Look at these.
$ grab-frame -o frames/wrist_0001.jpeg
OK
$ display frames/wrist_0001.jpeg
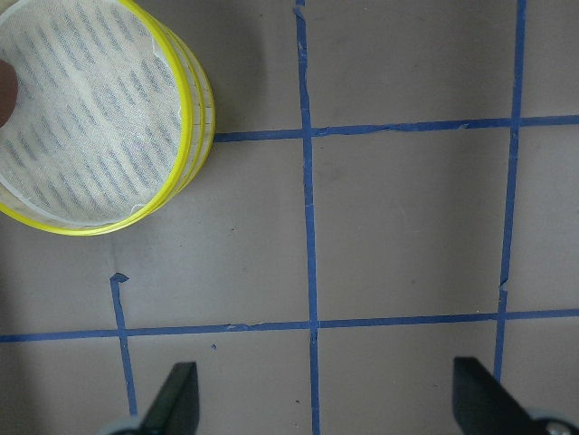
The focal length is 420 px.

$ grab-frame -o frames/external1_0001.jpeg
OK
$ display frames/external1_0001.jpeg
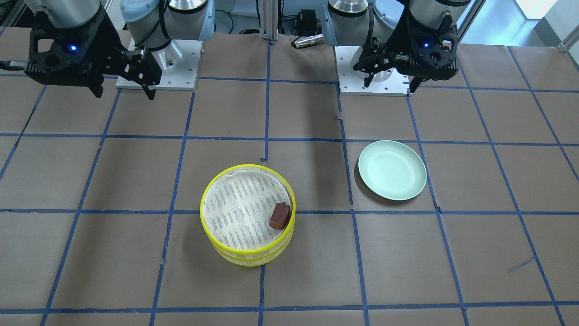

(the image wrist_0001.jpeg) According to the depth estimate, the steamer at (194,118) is 36.8 cm from the camera.
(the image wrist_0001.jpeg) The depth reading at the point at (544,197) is 49.3 cm.
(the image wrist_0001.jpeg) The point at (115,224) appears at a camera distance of 37.7 cm.
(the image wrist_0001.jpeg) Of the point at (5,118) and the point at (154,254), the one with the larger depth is the point at (154,254).
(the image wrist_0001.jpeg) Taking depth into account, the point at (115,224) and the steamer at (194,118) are 11.9 cm apart.
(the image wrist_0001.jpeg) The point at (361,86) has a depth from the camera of 46.7 cm.
